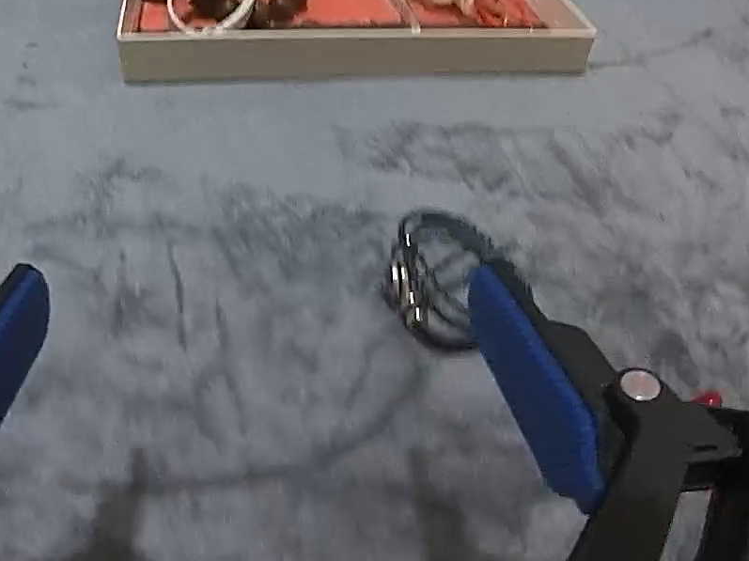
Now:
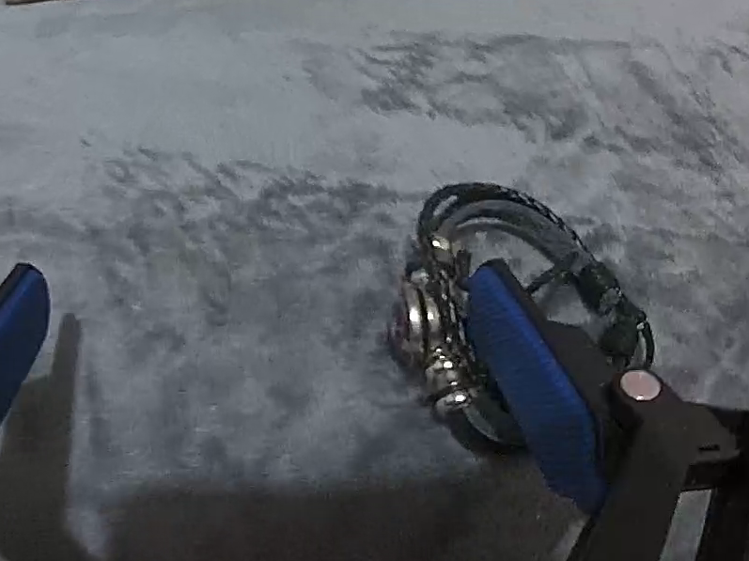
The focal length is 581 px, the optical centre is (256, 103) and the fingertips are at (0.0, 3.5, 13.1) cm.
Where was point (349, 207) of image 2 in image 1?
[360, 222]
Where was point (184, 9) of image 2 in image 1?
[255, 98]
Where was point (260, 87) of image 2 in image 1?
[306, 153]
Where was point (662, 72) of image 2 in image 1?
[574, 150]
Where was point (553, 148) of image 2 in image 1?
[485, 195]
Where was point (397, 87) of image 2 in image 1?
[391, 155]
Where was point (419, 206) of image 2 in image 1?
[398, 225]
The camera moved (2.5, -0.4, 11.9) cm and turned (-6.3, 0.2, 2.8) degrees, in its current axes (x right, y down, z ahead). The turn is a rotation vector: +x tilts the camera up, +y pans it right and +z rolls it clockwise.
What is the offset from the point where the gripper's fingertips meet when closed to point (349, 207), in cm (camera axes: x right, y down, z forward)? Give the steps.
In image 1: (360, 222)
Lens distortion: small
Corrected for the turn = (360, 222) rotated by (6.3, -0.2, -2.8) degrees = (360, 152)
Shift in y = 152 - 207 = -55 px
Pixels from centre = 152 - 103 = 49 px
Depth = (focal length × move down - pixels from centre × move ahead) / shift = (581 × (-0.4) - 49 × 11.9) / (-55) = (-232.4 - 583.1) / (-55) = -815.5 / (-55) = 14.8 cm
Right of the camera = (x - centre x) × depth / focal length = (349 - 256) × 14.8 / 581 = 2.4 cm
Down from the camera = (y - centre y) × depth / focal length = (207 - 103) × 14.8 / 581 = 2.6 cm
From the fingertips = (right, down, depth) - fingertips = (2.4, 2.6, 14.8) - (0.0, 3.5, 13.1) = (2.4, -0.9, 1.7) cm
Between the fingers? no
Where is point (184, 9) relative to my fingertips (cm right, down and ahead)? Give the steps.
In image 1: (255, 98)
Lens distortion: small
Corrected for the turn = (255, 98) rotated by (6.3, -0.2, -2.8) degrees = (251, 34)
Shift in x = 251 - 184 = 67 px
Pixels from centre = 251 - 256 = -5 px
Depth = (focal length × move right - pixels from centre × move ahead) / shift = (581 × 2.5 - (-5) × 11.9) / 67 = (1452.5 - (-59.5)) / 67 = 1512 / 67 = 22.6 cm
Right of the camera = (x - centre x) × depth / focal length = (184 - 256) × 22.6 / 581 = -2.8 cm
Down from the camera = (y - centre y) × depth / focal length = (9 - 103) × 22.6 / 581 = -3.7 cm
From the fingertips = (right, down, depth) - fingertips = (-2.8, -3.7, 22.6) - (0.0, 3.5, 13.1) = (-2.8, -7.2, 9.5) cm
Between the fingers? no
